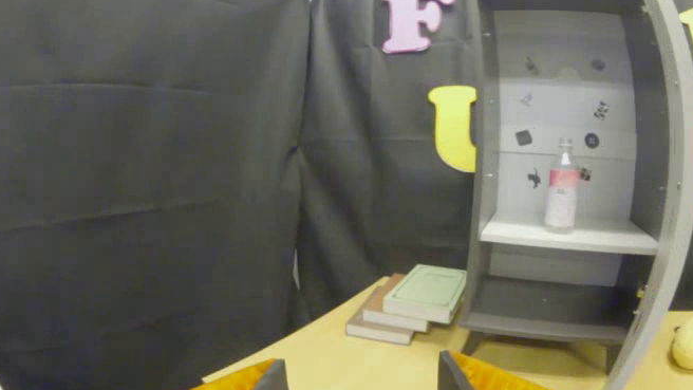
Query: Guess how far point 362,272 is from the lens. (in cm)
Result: around 131.8 centimetres
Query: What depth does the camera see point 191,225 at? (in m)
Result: around 1.031 metres
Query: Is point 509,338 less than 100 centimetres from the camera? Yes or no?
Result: yes
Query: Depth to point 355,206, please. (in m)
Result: around 1.291 metres
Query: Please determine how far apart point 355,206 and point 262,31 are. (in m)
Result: around 0.883 metres
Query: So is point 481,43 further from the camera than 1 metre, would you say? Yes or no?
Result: no
